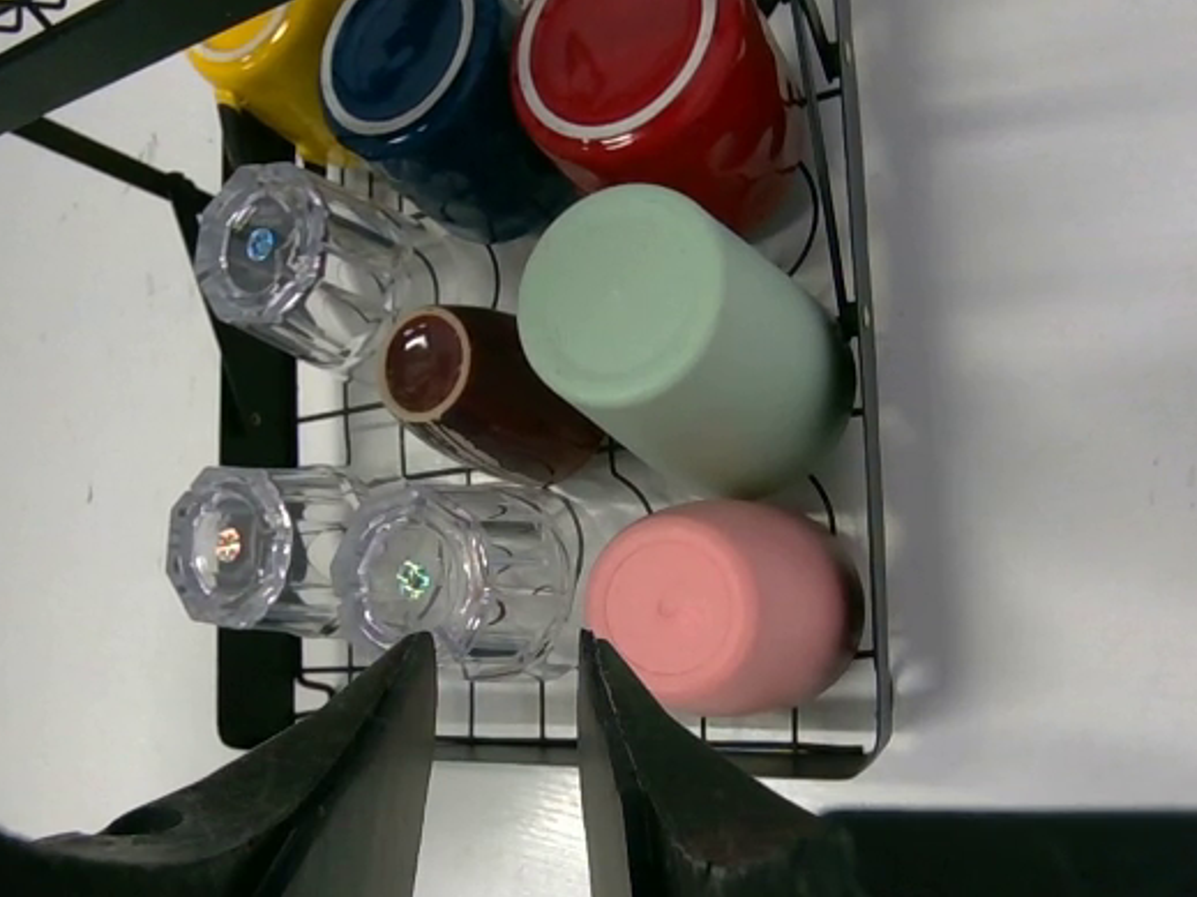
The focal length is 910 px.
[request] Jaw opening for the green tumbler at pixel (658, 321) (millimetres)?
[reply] 62
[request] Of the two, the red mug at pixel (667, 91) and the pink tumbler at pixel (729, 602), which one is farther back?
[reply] red mug
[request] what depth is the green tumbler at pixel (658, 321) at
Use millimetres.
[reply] 233
